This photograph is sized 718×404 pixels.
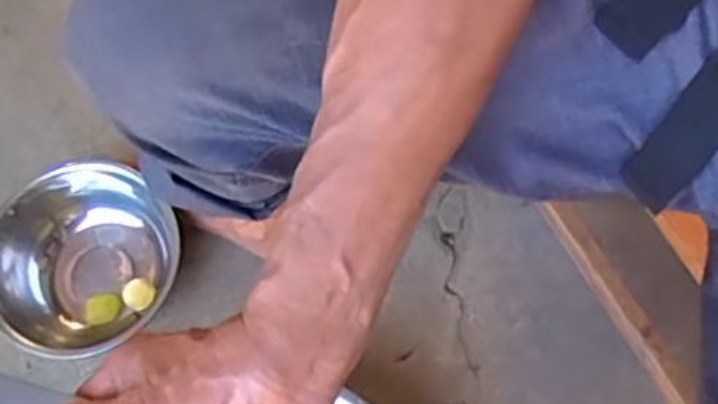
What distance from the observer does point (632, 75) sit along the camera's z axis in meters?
0.429

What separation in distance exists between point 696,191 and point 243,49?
0.830 feet

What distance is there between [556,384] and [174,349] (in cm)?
53.8

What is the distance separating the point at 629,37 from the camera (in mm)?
401

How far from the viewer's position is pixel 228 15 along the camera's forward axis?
39.1 centimetres

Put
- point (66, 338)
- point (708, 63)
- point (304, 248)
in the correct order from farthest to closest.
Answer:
point (66, 338) → point (708, 63) → point (304, 248)

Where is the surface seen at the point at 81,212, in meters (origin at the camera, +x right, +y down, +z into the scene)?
(-0.289, 0.011, 0.856)

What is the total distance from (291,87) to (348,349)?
0.432ft

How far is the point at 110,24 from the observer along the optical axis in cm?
39.7

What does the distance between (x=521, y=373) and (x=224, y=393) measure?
0.526 metres

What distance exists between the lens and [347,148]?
354 mm

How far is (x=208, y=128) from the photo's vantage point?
0.421 m

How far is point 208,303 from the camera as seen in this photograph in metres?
0.838

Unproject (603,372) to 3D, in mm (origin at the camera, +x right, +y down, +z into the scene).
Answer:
(242, 168, 812)

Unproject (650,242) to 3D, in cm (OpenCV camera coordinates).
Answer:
(30.1, 4.1, 84.1)

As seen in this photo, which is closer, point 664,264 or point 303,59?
point 303,59

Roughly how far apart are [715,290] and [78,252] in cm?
63.1

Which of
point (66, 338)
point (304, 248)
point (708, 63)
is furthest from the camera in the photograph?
point (66, 338)

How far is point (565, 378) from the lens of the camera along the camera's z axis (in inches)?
31.90

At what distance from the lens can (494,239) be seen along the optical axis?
84.4 cm

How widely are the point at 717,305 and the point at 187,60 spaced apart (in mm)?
313

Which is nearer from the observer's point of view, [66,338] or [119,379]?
[119,379]
